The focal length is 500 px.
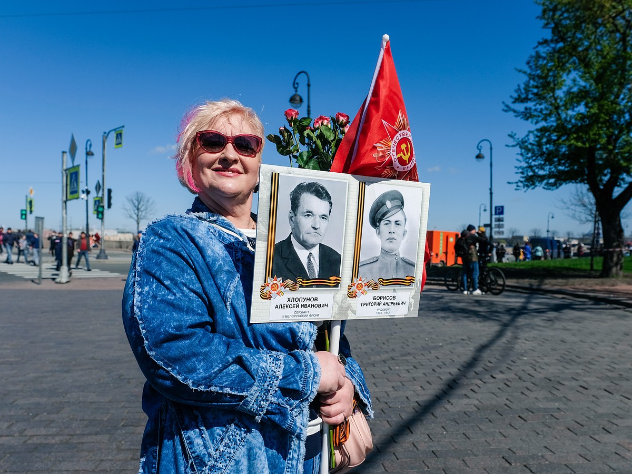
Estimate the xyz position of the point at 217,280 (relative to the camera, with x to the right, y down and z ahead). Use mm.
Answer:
(-273, 120, 1372)

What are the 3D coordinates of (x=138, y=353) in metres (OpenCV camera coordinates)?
(-0.46, 0.30, 1.30)

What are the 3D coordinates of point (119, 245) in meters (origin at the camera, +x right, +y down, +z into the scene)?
(-22.95, 0.96, 58.03)

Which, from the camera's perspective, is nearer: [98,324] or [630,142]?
[98,324]

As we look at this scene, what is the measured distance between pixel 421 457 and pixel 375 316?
2.38 metres

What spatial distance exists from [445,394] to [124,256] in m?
37.5

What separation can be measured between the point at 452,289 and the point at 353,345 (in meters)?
8.73

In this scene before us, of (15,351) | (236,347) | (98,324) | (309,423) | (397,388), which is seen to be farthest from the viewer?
(98,324)

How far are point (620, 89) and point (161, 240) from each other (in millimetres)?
19279

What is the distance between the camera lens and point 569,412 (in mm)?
4406

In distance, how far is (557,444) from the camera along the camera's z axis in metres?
3.72

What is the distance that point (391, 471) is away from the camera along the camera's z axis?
3297 mm

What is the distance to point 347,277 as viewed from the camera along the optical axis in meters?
1.51

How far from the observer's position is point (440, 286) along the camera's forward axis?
16453 mm

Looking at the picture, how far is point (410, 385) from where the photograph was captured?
5195mm

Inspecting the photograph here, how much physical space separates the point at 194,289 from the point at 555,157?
19435 mm

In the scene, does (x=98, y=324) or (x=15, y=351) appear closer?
(x=15, y=351)

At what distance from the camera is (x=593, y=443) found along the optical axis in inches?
147

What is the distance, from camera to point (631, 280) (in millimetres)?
16859

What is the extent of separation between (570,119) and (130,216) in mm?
55838

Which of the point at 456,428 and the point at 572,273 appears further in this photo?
the point at 572,273

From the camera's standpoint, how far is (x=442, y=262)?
28500mm

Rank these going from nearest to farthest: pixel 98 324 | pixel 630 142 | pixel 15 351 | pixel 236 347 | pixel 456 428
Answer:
1. pixel 236 347
2. pixel 456 428
3. pixel 15 351
4. pixel 98 324
5. pixel 630 142
